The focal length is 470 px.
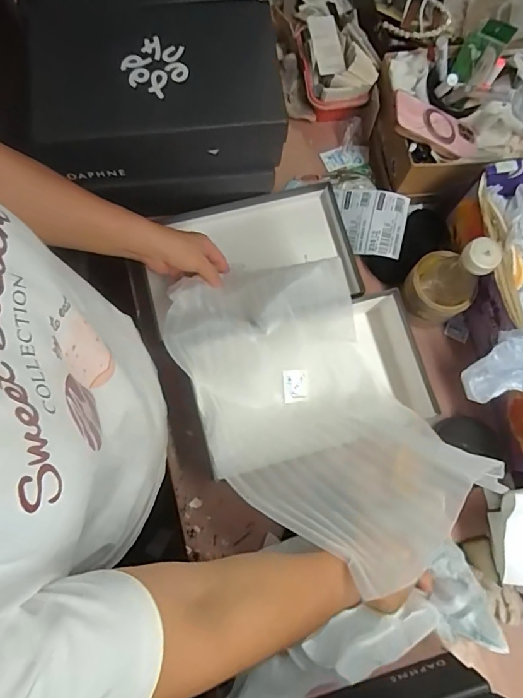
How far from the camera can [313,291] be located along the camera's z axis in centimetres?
58.8

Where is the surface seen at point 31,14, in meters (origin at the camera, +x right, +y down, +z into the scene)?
(-0.282, -0.409, 0.580)

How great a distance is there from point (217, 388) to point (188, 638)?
345 mm

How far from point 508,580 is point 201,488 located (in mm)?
390

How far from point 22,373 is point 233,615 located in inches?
8.54

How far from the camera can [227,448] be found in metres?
0.588

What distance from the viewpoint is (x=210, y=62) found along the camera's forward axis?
0.582 metres

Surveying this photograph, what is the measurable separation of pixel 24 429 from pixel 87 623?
106 mm

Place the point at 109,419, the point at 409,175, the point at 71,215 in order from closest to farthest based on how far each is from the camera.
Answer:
the point at 109,419 → the point at 71,215 → the point at 409,175

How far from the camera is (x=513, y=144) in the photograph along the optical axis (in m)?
0.710

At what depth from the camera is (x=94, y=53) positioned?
2.013 ft

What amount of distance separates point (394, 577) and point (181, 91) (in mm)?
576

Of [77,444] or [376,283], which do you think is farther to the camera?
[376,283]

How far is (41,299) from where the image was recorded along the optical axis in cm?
31.0

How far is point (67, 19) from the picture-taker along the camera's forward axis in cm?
59.3

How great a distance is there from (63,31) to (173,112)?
0.636ft

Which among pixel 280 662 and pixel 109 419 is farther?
pixel 280 662

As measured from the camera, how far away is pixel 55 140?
1.830 feet

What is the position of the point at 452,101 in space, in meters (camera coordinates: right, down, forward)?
(0.271, -0.350, 0.671)

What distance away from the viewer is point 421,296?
64.3 cm

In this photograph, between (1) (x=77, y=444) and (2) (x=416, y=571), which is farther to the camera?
(2) (x=416, y=571)

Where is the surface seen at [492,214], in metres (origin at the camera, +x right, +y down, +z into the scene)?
(0.287, -0.167, 0.589)

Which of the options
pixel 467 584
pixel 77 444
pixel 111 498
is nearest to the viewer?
pixel 77 444
